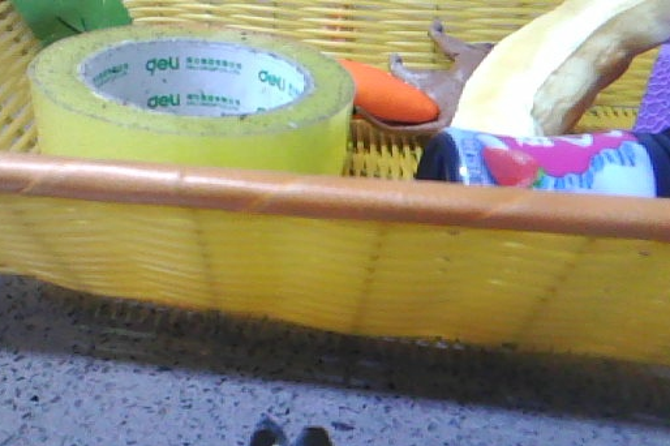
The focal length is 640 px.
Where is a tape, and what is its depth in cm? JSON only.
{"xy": [228, 98], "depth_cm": 26.8}
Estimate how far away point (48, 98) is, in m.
0.195
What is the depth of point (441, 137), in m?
0.208
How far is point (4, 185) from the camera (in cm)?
14.0
